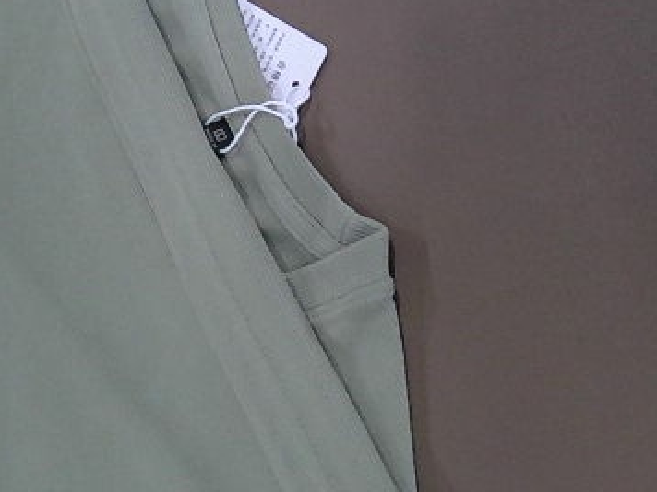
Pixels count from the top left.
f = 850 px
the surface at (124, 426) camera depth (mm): 398
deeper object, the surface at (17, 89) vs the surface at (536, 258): surface at (17, 89)
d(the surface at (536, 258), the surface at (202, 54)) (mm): 171
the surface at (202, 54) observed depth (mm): 376
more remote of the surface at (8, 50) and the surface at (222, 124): surface at (8, 50)
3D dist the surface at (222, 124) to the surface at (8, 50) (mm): 139
